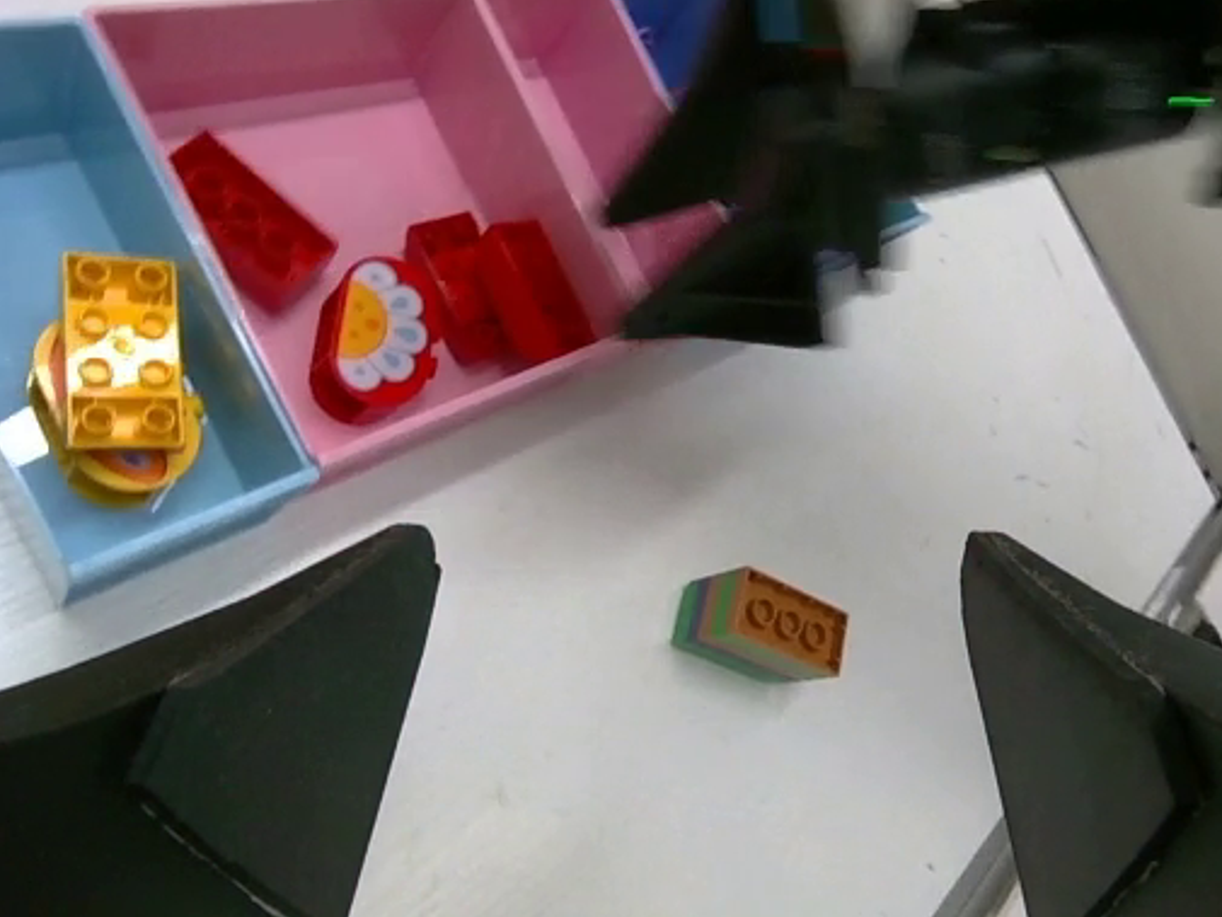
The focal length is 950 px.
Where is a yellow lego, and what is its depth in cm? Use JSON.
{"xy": [124, 393], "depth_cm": 29.6}
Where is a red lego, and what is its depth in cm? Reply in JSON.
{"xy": [274, 252], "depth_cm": 36.4}
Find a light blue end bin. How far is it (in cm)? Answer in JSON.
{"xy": [64, 168], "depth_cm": 34.8}
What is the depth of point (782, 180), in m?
0.27
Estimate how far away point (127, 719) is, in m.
0.08
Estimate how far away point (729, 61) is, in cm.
31.2
